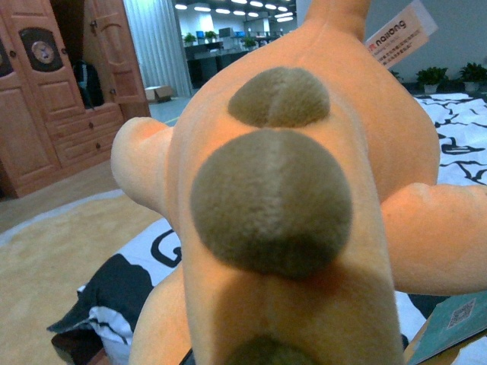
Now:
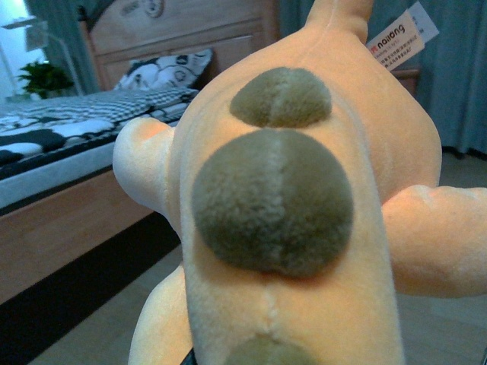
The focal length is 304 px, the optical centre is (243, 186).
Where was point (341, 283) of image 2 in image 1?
moved
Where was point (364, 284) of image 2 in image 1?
moved
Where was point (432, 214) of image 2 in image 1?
moved
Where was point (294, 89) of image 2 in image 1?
moved
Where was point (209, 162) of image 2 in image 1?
moved
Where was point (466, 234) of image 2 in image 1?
moved
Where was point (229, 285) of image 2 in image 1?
moved
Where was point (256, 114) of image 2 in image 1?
moved
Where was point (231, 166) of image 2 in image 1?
moved
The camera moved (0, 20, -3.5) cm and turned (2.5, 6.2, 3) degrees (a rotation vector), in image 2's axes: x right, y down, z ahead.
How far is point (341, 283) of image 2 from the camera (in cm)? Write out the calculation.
Same point in image 1: it moved, so can't triangulate
Depth ≈ 5.5 cm
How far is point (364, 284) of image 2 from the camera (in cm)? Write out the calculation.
Same point in image 1: it moved, so can't triangulate
Depth ≈ 5.6 cm
